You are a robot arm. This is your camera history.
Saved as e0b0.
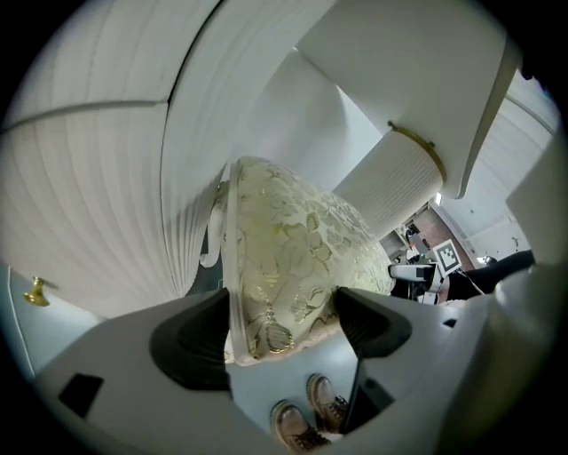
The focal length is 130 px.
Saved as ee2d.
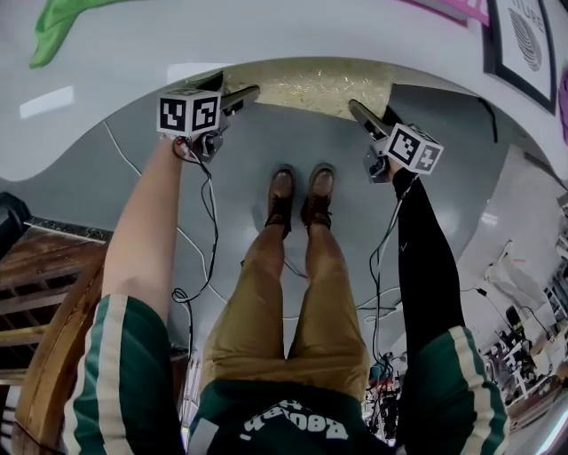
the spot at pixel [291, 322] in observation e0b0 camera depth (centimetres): 9.1
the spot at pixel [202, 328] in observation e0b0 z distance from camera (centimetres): 6.1
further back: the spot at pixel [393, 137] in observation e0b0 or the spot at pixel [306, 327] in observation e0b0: spot at pixel [393, 137] in observation e0b0
